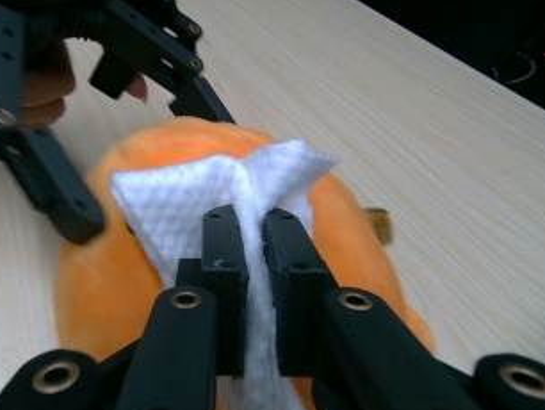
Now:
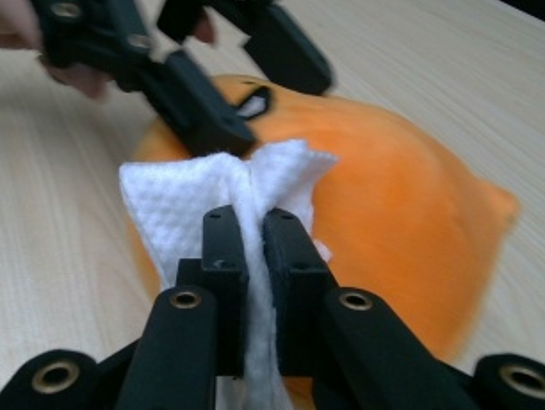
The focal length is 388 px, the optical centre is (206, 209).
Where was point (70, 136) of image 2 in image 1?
hidden
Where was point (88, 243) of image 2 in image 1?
[45, 259]
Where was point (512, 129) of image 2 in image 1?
[438, 164]
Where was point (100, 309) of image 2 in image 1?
[53, 320]
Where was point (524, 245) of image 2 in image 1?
[438, 268]
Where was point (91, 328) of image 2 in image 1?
[43, 338]
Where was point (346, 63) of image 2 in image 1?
[297, 98]
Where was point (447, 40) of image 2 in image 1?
[390, 81]
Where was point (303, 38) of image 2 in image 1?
moved
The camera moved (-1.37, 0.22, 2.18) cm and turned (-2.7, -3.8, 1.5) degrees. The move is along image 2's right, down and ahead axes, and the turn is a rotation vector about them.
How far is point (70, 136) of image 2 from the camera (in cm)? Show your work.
In image 1: hidden, so can't triangulate
Depth ≈ 25.4 cm
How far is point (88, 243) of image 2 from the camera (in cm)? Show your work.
In image 1: (45, 259)
Lens distortion: small
Corrected for the turn = (45, 259) rotated by (2.7, 3.8, -1.5) degrees = (76, 243)
Shift in x = 76 − 88 = -12 px
Pixels from centre = 76 − 206 = -130 px
Depth = (focal length × move right − pixels from centre × move ahead) ÷ shift = (388 × (-1.37) − (-130) × 2.18) ÷ (-12) = (-531.56 − (-283.4)) ÷ (-12) = -248.16 ÷ (-12) = 20.7 cm
